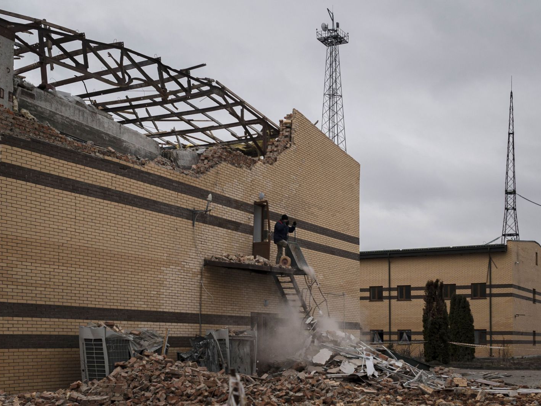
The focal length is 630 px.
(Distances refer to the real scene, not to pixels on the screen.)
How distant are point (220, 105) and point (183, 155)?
2.63 meters

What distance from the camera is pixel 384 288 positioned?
39.0 metres

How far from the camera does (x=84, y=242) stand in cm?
1379

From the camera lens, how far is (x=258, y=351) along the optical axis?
57.7 feet

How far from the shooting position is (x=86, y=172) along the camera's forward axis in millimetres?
13902

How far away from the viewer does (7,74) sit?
13.2 meters

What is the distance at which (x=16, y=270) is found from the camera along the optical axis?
40.3ft

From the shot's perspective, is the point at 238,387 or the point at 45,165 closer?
the point at 238,387

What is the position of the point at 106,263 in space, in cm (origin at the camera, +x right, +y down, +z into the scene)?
(-372, 137, 1427)

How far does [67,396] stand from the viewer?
11.0m

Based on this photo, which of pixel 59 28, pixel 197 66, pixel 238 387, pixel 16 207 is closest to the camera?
pixel 238 387

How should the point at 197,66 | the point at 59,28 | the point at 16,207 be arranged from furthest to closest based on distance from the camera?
the point at 197,66, the point at 59,28, the point at 16,207

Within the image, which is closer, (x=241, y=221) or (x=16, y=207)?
(x=16, y=207)

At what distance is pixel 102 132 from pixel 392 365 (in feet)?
32.3

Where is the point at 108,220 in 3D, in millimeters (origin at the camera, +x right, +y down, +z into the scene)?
(-3711, 409, 14367)

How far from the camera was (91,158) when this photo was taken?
14019 millimetres

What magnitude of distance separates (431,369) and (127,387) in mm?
11964

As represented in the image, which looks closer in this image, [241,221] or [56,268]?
[56,268]

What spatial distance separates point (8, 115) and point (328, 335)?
11.1 meters

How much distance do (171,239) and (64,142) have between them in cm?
394

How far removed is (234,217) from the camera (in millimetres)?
18628

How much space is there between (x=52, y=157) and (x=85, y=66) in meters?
3.61

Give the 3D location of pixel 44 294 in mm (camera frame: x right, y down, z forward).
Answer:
(-4610, 1860, 12793)
